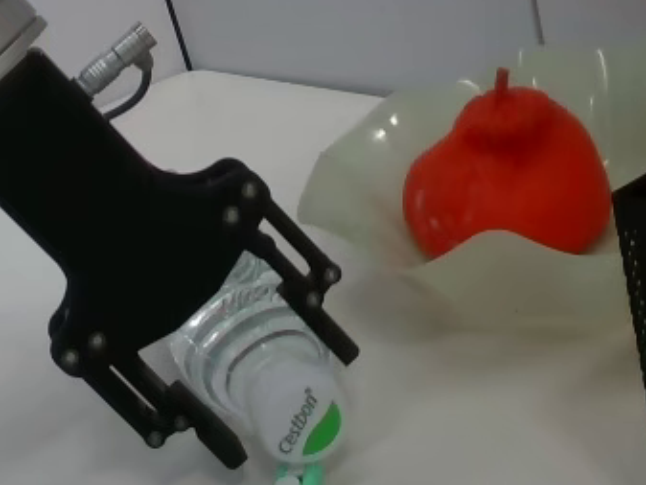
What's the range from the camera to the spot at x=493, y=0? 0.654 m.
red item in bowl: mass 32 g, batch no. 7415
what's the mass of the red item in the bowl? The red item's mass is 32 g.
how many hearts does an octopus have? Three hearts
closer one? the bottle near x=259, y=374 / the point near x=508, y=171 The bottle.
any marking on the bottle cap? It has the word "Cestbon" printed on it next to a green patch.
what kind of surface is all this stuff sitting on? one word Table
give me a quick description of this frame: A black two-finger gripper is over a clear bottle with a white cap, with a red pear-shaped object in a pale wavy-edged bowl beside it.
